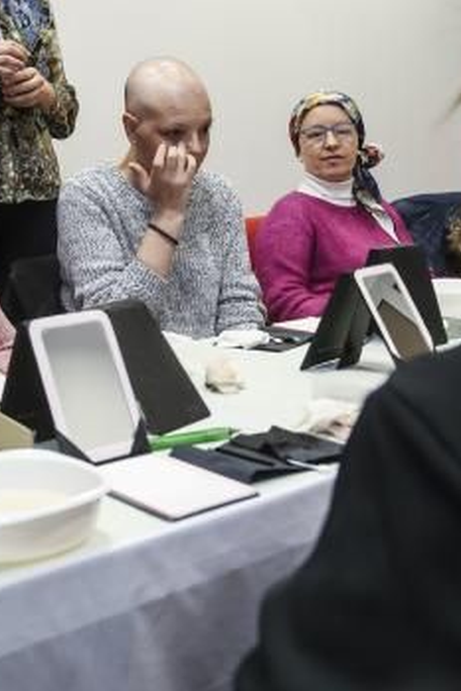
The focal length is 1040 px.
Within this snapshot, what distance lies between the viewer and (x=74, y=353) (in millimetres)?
1275

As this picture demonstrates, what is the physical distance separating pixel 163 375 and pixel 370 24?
321 centimetres

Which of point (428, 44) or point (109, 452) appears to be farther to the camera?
point (428, 44)

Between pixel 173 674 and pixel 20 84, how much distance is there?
65.1 inches

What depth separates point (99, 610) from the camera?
0.95 metres

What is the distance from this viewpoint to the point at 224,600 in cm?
107

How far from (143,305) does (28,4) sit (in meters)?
1.41

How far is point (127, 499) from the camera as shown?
1.09 m

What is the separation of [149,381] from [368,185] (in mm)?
1617

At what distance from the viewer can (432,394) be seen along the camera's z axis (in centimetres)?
52

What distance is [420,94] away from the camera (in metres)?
4.54

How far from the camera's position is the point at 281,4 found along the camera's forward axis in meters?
3.86

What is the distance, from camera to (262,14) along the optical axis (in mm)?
3799

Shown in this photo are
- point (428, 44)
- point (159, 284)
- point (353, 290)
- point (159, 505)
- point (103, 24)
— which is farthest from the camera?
point (428, 44)

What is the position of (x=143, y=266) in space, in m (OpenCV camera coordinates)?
(-0.18, -0.16, 2.16)

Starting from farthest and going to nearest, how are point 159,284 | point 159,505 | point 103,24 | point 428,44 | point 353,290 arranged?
point 428,44, point 103,24, point 159,284, point 353,290, point 159,505

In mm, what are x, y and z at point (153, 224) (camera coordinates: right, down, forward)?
(-165, -258, 2215)

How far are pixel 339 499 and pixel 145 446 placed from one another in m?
0.72

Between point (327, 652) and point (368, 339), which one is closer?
point (327, 652)

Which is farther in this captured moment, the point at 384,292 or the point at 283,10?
the point at 283,10

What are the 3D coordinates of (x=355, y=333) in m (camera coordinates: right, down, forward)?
(0.20, -0.02, 1.73)

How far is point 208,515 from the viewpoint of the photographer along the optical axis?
1052 millimetres

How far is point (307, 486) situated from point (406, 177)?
11.6 ft
